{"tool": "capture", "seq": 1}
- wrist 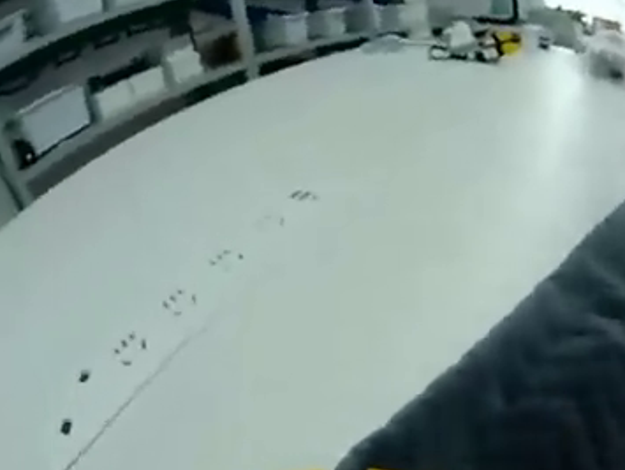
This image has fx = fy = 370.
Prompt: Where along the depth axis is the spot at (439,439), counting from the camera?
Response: Approximately 10.1 centimetres.

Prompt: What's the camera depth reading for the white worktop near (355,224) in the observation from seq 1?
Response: Somewhere near 25.0 centimetres.

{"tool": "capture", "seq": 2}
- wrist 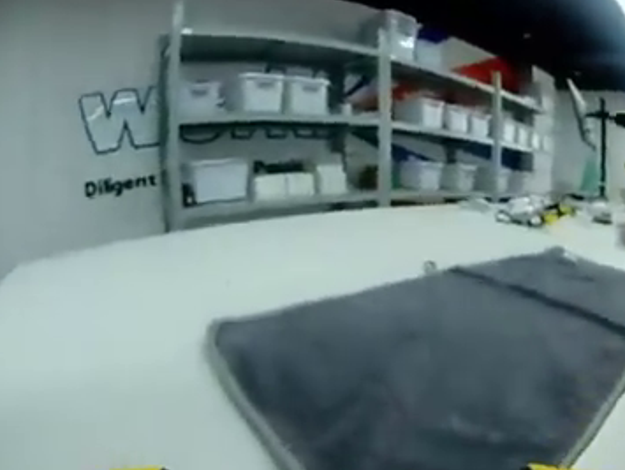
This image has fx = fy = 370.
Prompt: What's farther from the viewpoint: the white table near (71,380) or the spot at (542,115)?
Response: The spot at (542,115), by depth.

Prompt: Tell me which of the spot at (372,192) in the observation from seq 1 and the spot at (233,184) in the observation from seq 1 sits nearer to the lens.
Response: The spot at (372,192) in the observation from seq 1, by the look of it.

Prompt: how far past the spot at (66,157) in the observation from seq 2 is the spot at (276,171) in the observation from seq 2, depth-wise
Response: Roughly 84.4 centimetres.

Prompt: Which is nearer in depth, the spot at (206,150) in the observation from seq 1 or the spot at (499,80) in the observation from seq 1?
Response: The nearer one is the spot at (206,150) in the observation from seq 1.

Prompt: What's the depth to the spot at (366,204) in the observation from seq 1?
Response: Depth: 26.8 centimetres.

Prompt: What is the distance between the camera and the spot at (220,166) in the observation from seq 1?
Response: Close to 40.2 centimetres.

